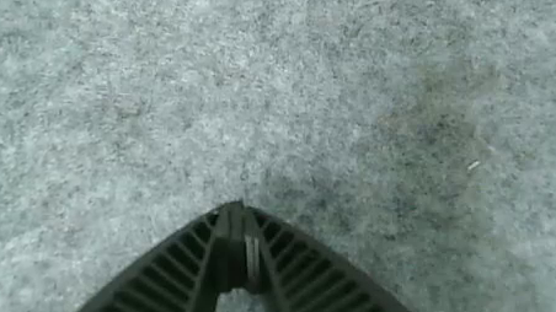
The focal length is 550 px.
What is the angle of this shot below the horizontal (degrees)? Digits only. 75
